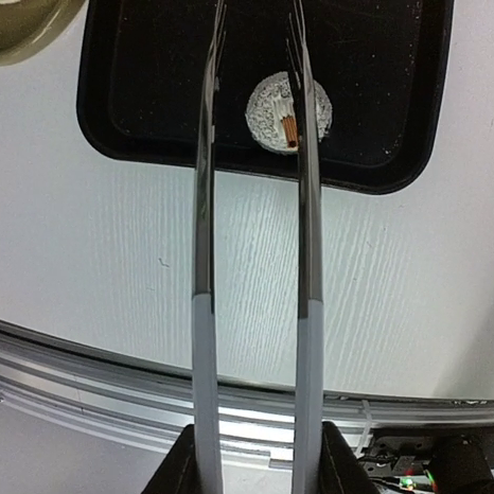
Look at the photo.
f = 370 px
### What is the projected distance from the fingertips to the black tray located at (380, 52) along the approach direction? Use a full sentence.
In the pointing direction, the distance still to close between the jaws and the black tray located at (380, 52) is 190 mm.

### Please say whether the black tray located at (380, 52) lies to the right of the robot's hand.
yes

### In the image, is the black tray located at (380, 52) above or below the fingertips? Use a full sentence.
The black tray located at (380, 52) appears above the fingertips in the image.

